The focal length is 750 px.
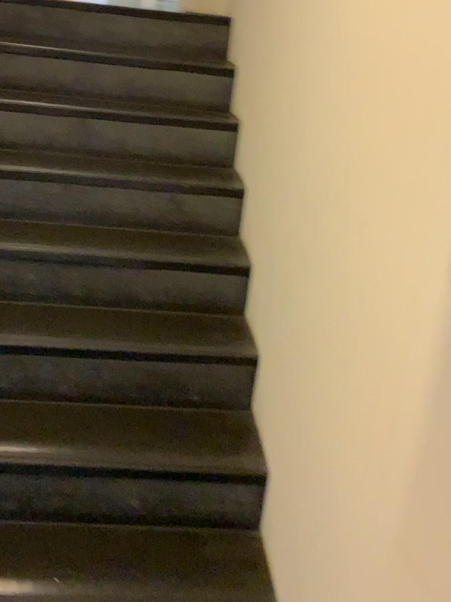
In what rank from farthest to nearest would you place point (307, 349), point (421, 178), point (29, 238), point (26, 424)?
point (29, 238), point (26, 424), point (307, 349), point (421, 178)

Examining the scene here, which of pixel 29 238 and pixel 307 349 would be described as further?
pixel 29 238

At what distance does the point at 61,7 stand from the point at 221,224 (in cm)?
125

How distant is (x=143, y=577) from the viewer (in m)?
1.72

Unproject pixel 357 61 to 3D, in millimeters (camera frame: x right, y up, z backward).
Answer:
(234, 425, -1318)

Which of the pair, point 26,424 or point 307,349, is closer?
point 307,349

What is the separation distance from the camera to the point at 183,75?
112 inches

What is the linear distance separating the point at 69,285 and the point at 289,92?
85 centimetres

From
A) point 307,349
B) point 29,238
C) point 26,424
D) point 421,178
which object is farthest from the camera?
point 29,238

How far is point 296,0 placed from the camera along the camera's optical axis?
180 centimetres

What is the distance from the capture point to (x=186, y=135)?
2711 millimetres

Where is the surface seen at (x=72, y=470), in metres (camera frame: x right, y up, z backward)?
(-0.37, -0.40, -1.83)

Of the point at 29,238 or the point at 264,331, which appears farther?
the point at 29,238

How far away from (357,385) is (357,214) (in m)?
0.28

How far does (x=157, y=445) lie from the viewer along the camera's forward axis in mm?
1916

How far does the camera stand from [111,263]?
7.30 feet

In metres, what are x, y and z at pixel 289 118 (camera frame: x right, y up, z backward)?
(0.16, 0.44, -1.80)

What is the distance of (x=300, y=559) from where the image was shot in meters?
1.50

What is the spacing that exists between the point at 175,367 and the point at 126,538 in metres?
0.45

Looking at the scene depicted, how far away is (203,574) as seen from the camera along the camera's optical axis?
1.76 meters

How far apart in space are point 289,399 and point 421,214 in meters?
0.72

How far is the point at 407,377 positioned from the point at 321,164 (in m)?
0.60

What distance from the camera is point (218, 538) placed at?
1883 millimetres
